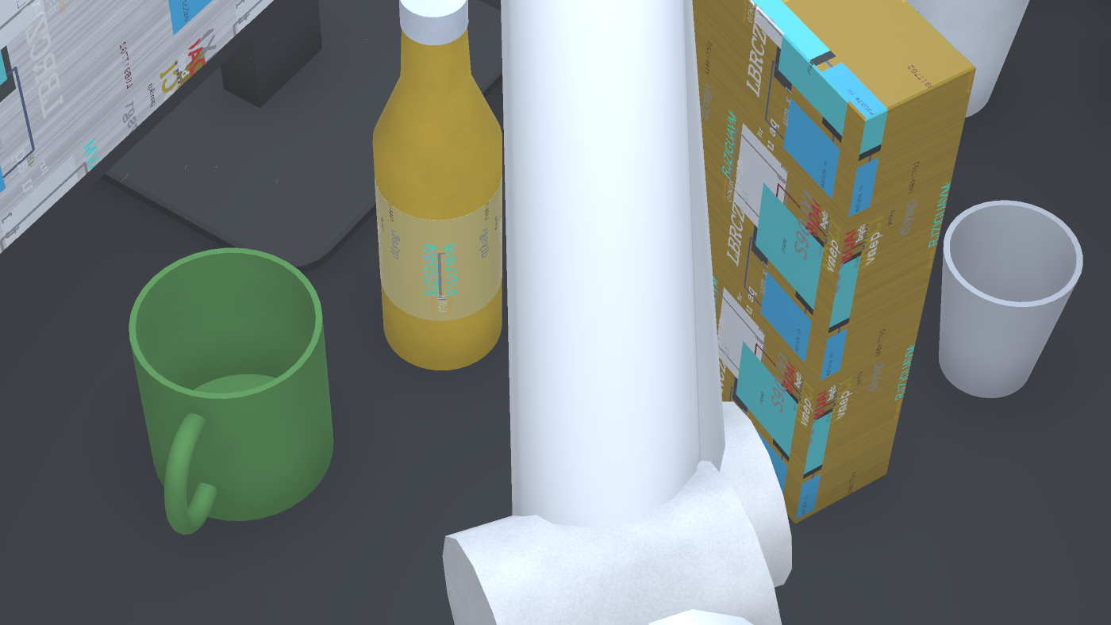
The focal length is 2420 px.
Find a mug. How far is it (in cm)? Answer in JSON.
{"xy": [226, 349], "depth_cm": 118.1}
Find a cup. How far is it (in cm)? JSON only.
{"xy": [1005, 269], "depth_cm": 119.8}
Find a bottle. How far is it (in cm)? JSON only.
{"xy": [439, 197], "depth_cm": 110.5}
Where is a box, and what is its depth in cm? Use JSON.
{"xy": [824, 220], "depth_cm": 99.7}
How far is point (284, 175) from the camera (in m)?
1.273
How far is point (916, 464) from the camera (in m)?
1.177
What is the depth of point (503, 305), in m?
1.234
